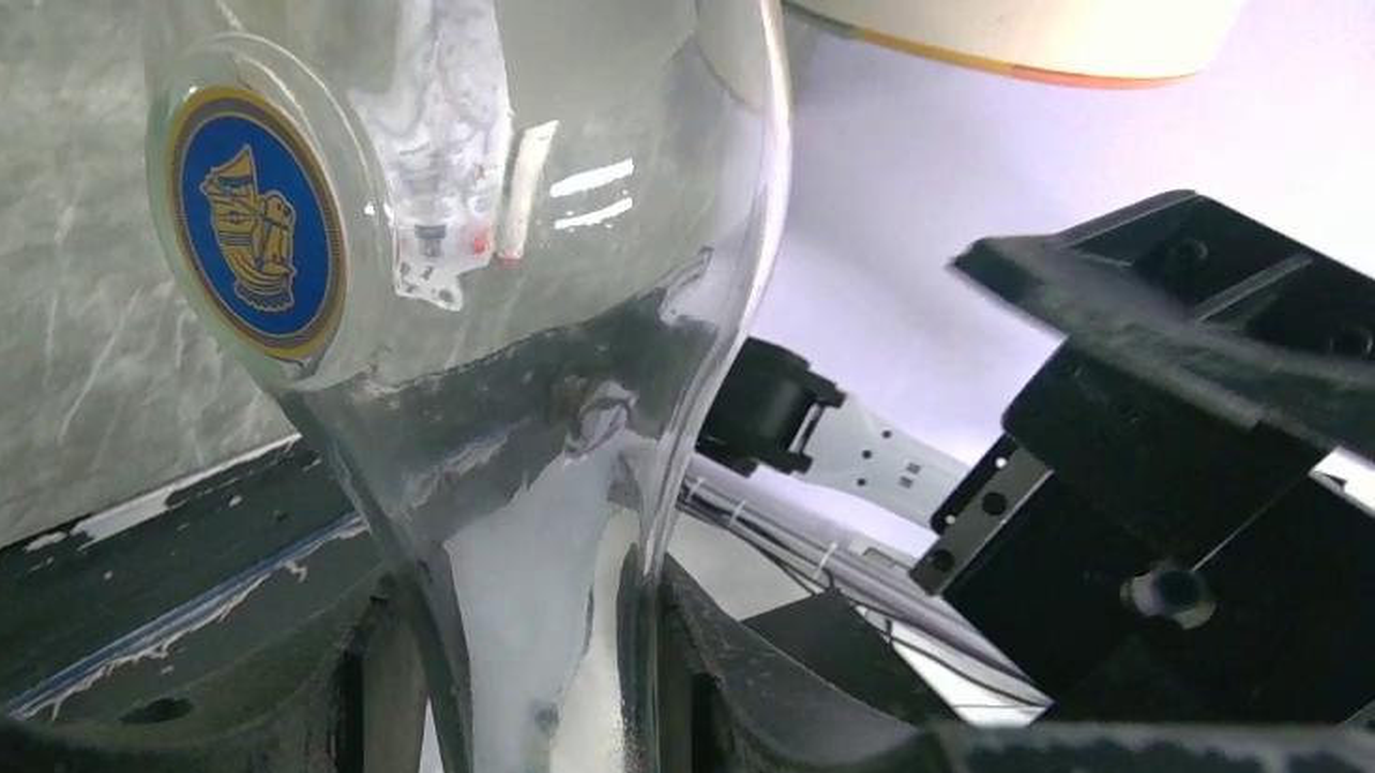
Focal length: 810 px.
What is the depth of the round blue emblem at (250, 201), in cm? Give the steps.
Real span ≈ 3.2 cm
Edge pixels: (222, 88), (290, 359)
Span in pixels = √((290 − 222)² + (359 − 88)²) = 279 px
Distance from the camera = focal length × real span ÷ span in pixels = 810 × 3.2 ÷ 279 = 9.3 cm
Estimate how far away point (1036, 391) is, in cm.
18.1
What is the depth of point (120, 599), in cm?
29.2
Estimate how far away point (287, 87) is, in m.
0.090
